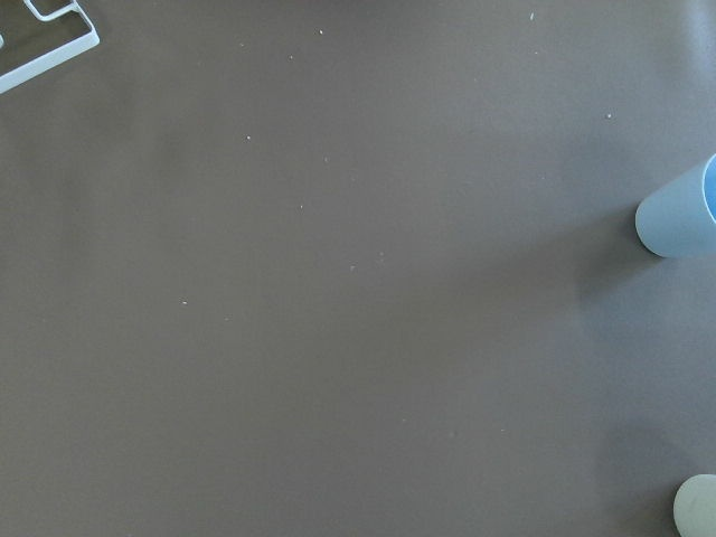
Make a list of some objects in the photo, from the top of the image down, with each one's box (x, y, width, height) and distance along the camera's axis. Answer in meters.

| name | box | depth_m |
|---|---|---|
| light blue cup | [635, 156, 81, 101] | 0.398 |
| white round object | [673, 474, 43, 63] | 0.387 |

